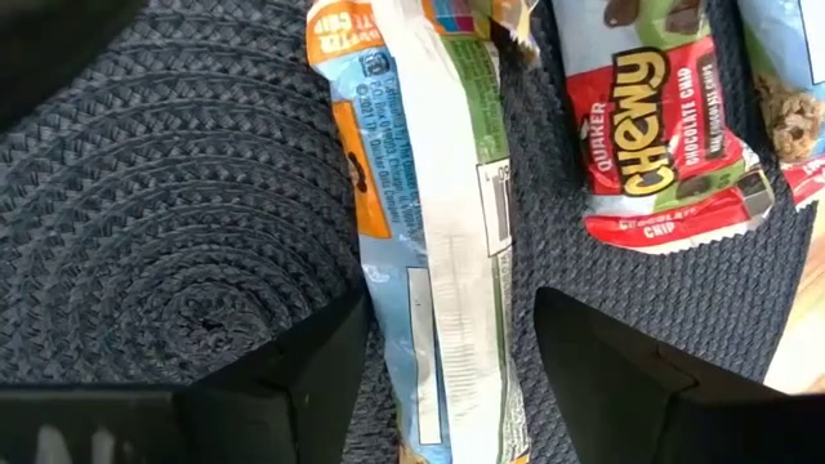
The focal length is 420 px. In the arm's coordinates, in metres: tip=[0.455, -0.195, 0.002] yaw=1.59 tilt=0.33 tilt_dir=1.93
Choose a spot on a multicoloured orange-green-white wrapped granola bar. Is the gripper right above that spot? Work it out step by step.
Multicoloured orange-green-white wrapped granola bar: at (432, 245)
Going straight down, the gripper lands at: (454, 308)
Error right in the image ≈ -0.013 m
Error up in the image ≈ 0.022 m
Image right, in the arm's axes = (cos(yaw), sin(yaw)) = (cos(1.59), sin(1.59)) = (-0.019, 1.000)
Image up, in the arm's axes = (-sin(yaw), cos(yaw)) = (-1.000, -0.019)
Move = error right × image right + error up × image up = -0.013 × (-0.019, 1.000) + 0.022 × (-1.000, -0.019) = (-0.022, -0.013) m
Target = tip + move = (0.455, -0.195) + (-0.022, -0.013) = (0.433, -0.208) m
Distance to move = √((-0.022)² + (-0.013)²) = 0.026 m
Lined up (within 0.02 m)? 0.026 ≥ 0.02, so no
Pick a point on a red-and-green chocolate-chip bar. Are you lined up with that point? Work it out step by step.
Red-and-green chocolate-chip bar: at (664, 129)
Going straight down, the gripper lands at: (454, 308)
Error right in the image ≈ 0.047 m
Error up in the image ≈ 0.045 m
Image right, in the arm's axes = (cos(yaw), sin(yaw)) = (cos(1.59), sin(1.59)) = (-0.019, 1.000)
Image up, in the arm's axes = (-sin(yaw), cos(yaw)) = (-1.000, -0.019)
Move = error right × image right + error up × image up = 0.047 × (-0.019, 1.000) + 0.045 × (-1.000, -0.019) = (-0.046, 0.046) m
Target = tip + move = (0.455, -0.195) + (-0.046, 0.046) = (0.409, -0.149) m
Distance to move = √((-0.046)² + 0.046²) = 0.065 m
Lined up (within 0.02 m)? 0.065 ≥ 0.02, so no
